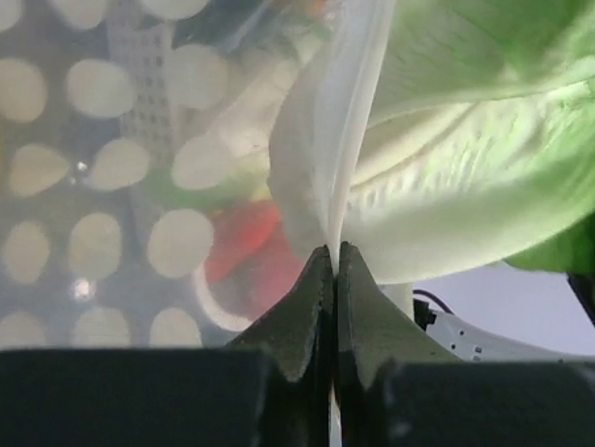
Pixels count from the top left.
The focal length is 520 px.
the surface at column 13, row 389 or the surface at column 488, row 48 farther away: The surface at column 488, row 48.
distant one of the surface at column 546, row 150, the surface at column 330, row 289: The surface at column 546, row 150.
the surface at column 509, row 147 depth from viewpoint: 6.0 inches.
the surface at column 571, row 65 depth from viewpoint: 4.8 inches.
spatial distance the surface at column 13, row 389 to the surface at column 488, row 48: 5.2 inches.
camera range to the surface at column 395, row 207: 6.4 inches.
